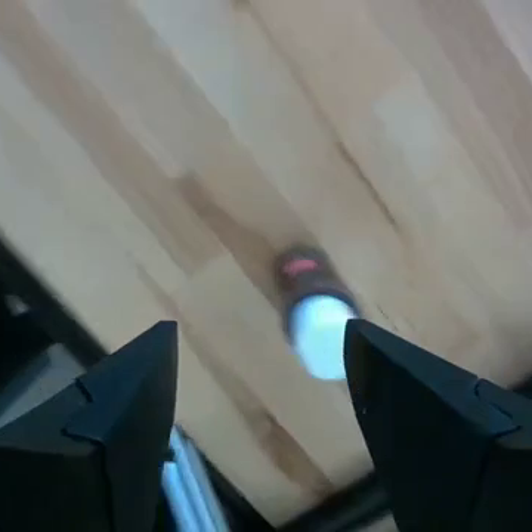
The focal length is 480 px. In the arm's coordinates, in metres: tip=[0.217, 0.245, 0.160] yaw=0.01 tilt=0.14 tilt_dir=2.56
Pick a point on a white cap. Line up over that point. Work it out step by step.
White cap: at (322, 312)
Where the gripper would land: (280, 214)
Error right in the picture ≈ 0.018 m
Error up in the picture ≈ -0.020 m
Picture right, in the arm's axes = (cos(yaw), sin(yaw)) = (cos(0.01), sin(0.01)) = (1.000, 0.010)
Picture up, in the arm's axes = (-sin(yaw), cos(yaw)) = (-0.010, 1.000)
Move = error right · picture right + error up · picture up = 0.018 · (1.000, 0.010) + (-0.020) · (-0.010, 1.000) = (0.018, -0.020) m
Goal = tip + move = (0.217, 0.245) + (0.018, -0.020) = (0.235, 0.225) m
Distance to move = √(0.018² + (-0.020)²) = 0.027 m
Lined up already (within 0.02 m)? 0.027 ≥ 0.02, so no
